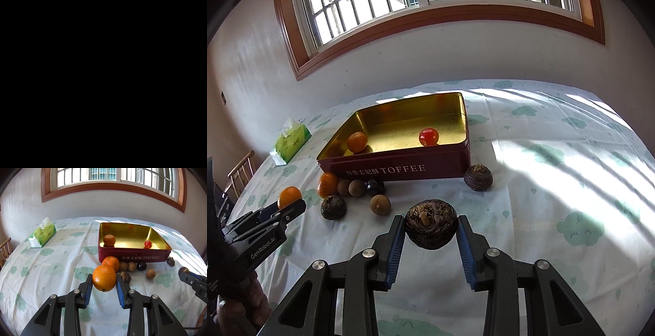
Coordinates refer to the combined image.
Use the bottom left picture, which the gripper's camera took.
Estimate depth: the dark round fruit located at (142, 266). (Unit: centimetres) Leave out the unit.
18.2
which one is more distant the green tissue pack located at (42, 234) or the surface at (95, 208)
surface at (95, 208)
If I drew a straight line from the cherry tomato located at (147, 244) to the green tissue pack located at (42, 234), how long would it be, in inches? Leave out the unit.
16.5
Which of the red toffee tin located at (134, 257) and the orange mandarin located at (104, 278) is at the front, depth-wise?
orange mandarin
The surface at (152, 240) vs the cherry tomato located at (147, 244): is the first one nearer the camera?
No
